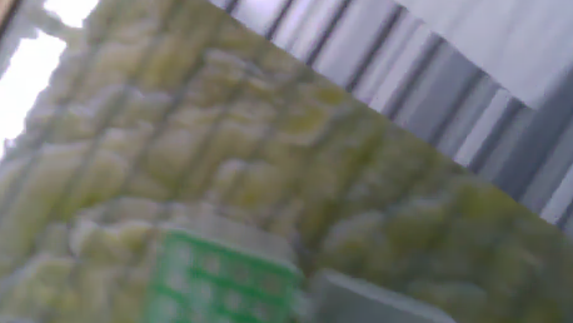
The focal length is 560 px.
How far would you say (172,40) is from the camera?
1.544 ft

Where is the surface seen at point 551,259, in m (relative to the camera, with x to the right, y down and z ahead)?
(0.209, 0.078, 0.463)

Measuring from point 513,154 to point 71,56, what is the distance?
37.2cm

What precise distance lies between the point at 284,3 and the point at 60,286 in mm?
306

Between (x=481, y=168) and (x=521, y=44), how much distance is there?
0.102 meters

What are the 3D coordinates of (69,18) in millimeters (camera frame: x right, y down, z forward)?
(-183, -121, 472)

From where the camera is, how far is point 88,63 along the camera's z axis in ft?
1.550

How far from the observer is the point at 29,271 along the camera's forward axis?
1.561 ft

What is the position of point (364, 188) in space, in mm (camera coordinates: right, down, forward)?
(64, 22, 467)

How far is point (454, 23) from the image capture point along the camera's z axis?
1.533ft

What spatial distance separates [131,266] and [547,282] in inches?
13.32

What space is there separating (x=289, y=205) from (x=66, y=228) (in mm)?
192

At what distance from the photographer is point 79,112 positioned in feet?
1.552

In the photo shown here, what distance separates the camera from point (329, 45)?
0.470 metres

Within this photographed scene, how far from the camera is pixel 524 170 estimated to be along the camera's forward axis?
0.467m

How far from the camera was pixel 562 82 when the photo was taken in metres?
0.466

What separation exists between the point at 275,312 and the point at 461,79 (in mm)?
251

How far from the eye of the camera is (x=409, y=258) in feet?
1.529
